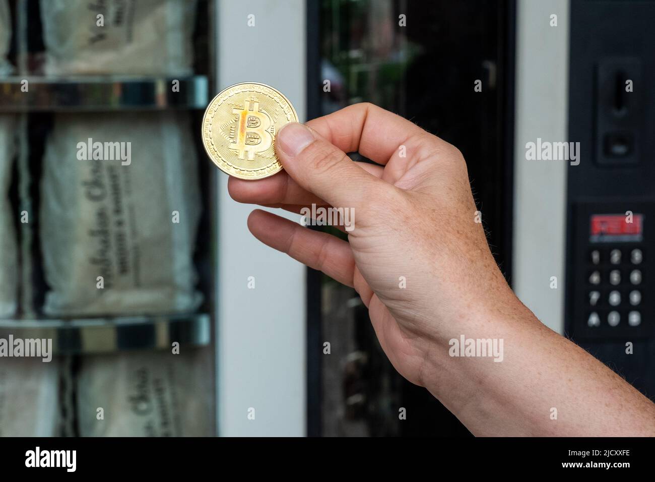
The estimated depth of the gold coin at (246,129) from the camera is 0.360 m.
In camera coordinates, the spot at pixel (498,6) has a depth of 0.409 m.
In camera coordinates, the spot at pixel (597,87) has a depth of 0.400 m.
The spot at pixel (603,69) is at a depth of 0.400 m.
